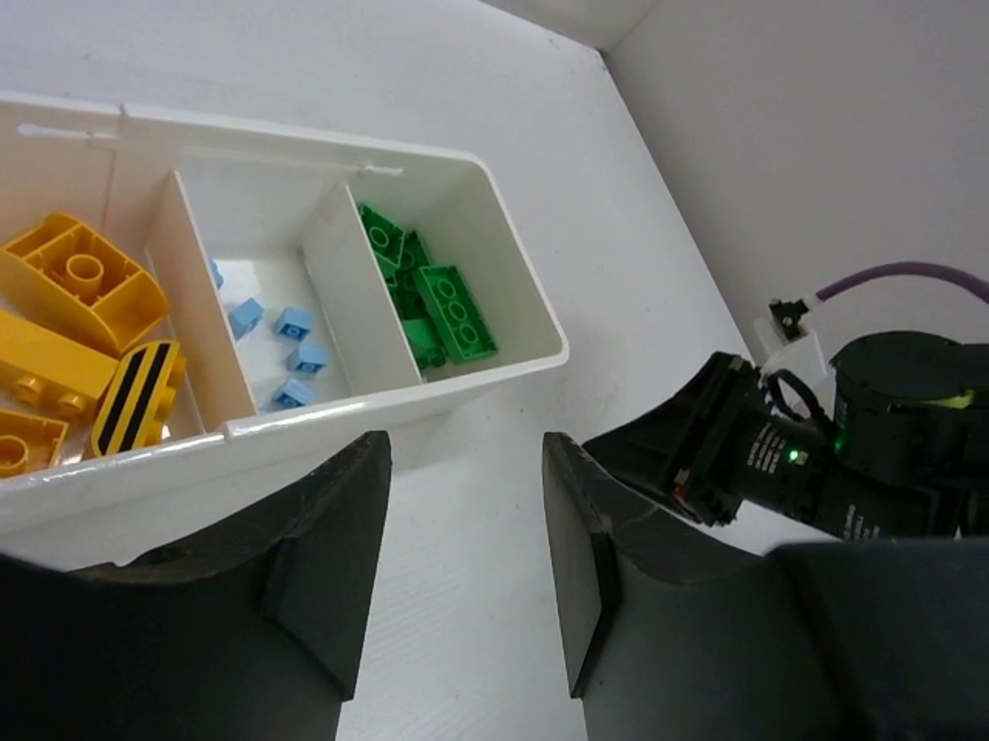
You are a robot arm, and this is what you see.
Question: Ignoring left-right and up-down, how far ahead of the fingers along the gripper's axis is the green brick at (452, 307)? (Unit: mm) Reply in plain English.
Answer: Approximately 190 mm.

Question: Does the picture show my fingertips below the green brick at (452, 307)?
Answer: Yes.

